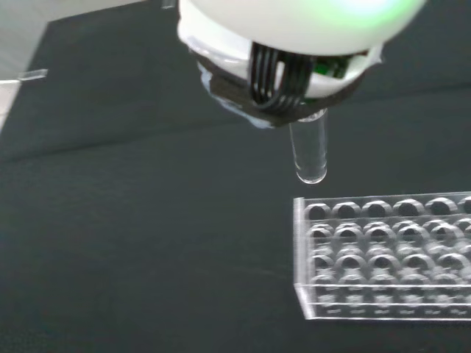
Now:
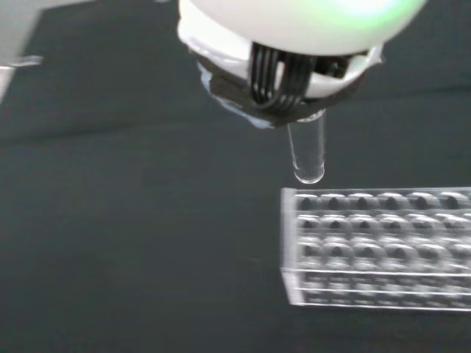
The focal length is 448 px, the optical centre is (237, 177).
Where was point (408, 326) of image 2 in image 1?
[429, 339]
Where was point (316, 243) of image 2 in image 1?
[329, 255]
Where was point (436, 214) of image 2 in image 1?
[454, 219]
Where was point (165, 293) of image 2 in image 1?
[176, 309]
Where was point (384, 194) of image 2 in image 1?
[400, 201]
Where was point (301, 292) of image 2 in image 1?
[316, 306]
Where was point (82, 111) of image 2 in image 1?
[88, 124]
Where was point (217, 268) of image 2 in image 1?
[228, 282]
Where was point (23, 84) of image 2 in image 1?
[29, 99]
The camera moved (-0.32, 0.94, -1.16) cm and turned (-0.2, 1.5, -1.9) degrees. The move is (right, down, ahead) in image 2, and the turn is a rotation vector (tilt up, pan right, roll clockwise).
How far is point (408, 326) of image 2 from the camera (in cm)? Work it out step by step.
In image 1: (429, 339)
Lens distortion: small
Corrected for the turn = (429, 339) rotated by (0.2, -1.5, 1.9) degrees = (410, 342)
Shift in y = 342 − 326 = 16 px
Pixels from centre = 342 − 177 = 165 px
Depth = (focal length × move down − pixels from centre × move ahead) / shift = (448 × 0.94 − 165 × (-1.16)) / 16 = (421.12 − (-191.4)) / 16 = 612.52 / 16 = 38.3 cm
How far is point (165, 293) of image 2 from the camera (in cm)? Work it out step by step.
In image 1: (176, 309)
Lens distortion: small
Corrected for the turn = (176, 309) rotated by (0.2, -1.5, 1.9) degrees = (160, 306)
Shift in y = 306 − 293 = 13 px
Pixels from centre = 306 − 177 = 129 px
Depth = (focal length × move down − pixels from centre × move ahead) / shift = (448 × 0.94 − 129 × (-1.16)) / 13 = (421.12 − (-149.64)) / 13 = 570.76 / 13 = 43.9 cm
